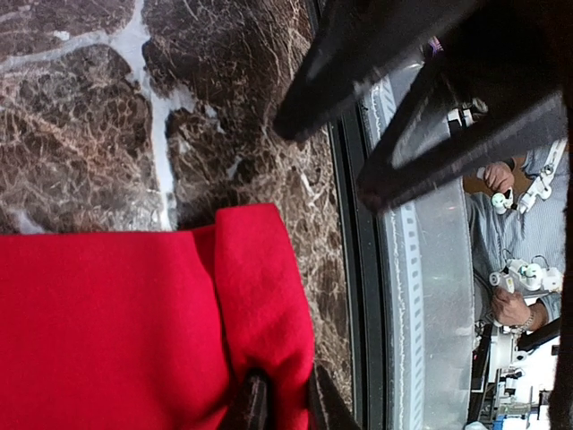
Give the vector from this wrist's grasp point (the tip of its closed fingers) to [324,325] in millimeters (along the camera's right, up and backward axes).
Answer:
(19, 1, -45)

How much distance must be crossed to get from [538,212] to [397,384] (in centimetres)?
87.6

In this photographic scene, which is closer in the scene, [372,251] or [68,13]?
[68,13]

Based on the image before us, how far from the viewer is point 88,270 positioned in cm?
6.2

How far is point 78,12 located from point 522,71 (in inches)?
5.36

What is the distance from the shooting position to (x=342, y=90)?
0.198ft

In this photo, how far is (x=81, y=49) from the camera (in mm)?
68

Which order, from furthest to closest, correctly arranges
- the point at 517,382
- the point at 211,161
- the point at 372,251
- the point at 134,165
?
the point at 517,382
the point at 372,251
the point at 211,161
the point at 134,165

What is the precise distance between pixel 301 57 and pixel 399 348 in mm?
201

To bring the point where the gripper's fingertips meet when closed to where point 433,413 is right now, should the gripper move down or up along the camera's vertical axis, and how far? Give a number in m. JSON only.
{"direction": "down", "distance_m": 0.165}

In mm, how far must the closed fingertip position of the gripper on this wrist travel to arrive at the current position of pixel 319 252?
63

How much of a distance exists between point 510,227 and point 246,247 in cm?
96.9

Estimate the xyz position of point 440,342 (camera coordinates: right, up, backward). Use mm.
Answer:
(176, -137, -284)

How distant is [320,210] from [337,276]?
0.113ft

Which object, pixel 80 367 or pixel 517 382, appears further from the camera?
pixel 517 382

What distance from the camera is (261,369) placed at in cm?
8.3

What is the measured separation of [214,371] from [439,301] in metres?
0.28

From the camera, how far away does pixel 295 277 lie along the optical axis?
3.56 inches

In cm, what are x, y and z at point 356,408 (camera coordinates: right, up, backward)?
(4.4, -10.9, -14.9)

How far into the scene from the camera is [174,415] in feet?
0.22

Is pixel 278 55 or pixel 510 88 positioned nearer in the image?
pixel 510 88

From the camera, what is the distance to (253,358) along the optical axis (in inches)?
3.25

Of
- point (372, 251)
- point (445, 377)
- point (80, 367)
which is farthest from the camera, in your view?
point (445, 377)

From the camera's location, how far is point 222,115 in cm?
10.8

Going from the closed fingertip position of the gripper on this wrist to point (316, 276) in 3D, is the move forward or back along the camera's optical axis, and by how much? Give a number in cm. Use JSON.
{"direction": "forward", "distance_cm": 4.5}

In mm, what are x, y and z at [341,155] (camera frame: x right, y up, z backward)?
(35, 34, -170)

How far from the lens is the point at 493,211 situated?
777 millimetres
